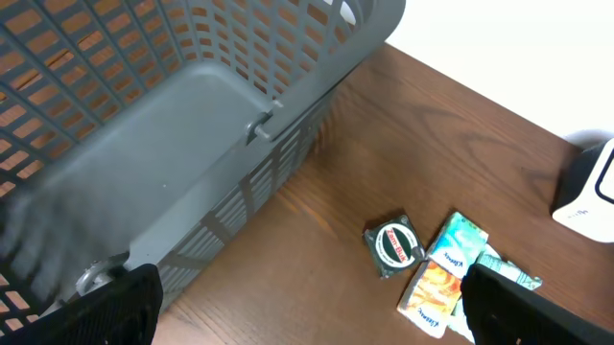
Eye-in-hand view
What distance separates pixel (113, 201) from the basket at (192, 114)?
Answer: roughly 154 mm
